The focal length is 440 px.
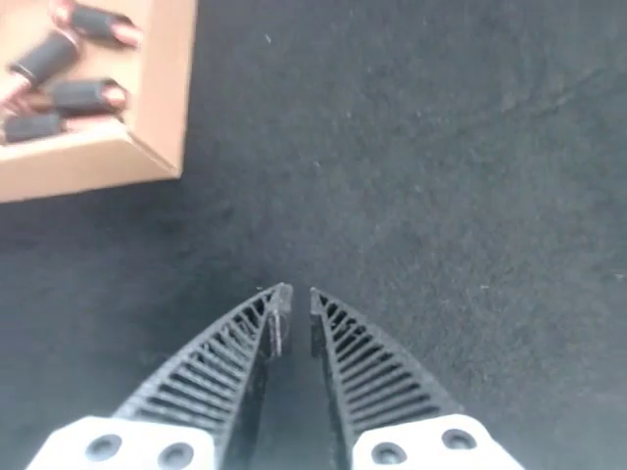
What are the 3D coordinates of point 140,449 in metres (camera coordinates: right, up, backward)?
(-0.030, -0.035, -0.072)

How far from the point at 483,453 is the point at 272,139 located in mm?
182

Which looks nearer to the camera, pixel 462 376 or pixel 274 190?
pixel 462 376

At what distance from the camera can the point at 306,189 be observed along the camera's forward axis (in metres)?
0.210

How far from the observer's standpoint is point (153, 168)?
22.7 cm

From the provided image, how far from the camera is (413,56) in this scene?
0.726ft

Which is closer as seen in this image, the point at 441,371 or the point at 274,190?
the point at 441,371

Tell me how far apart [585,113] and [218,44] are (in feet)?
0.647

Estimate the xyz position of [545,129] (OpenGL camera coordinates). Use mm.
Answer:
(94, 45, -188)

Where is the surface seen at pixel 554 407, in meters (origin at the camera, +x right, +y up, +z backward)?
(0.079, -0.059, -0.151)

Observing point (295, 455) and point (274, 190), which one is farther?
point (274, 190)

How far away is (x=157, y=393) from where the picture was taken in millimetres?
89

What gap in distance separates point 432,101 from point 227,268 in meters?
0.124

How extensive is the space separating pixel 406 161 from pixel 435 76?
0.047 meters

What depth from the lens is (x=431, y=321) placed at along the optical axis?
17.3 centimetres

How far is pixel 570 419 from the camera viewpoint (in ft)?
0.486

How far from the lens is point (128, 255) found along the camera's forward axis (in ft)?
0.735

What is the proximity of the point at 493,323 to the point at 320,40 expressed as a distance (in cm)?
17.1

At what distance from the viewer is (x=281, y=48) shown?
24.7 centimetres

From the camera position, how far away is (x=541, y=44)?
20.4cm

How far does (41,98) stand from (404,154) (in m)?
0.225
